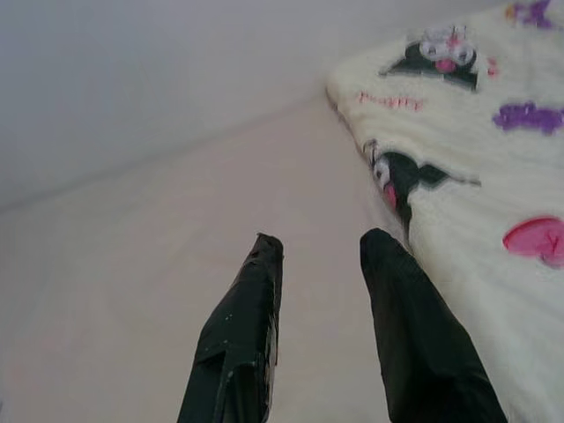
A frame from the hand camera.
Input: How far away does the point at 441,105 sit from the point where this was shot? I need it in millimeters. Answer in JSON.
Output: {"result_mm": 684}
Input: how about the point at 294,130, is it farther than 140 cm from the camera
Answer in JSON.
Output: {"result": false}
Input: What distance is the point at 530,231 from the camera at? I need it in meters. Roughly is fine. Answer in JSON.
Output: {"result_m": 0.43}
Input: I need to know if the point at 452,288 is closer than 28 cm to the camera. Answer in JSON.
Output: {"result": false}
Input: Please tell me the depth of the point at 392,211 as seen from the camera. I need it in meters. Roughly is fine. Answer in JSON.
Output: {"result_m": 0.59}
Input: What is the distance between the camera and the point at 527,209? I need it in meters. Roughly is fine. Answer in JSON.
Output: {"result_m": 0.45}
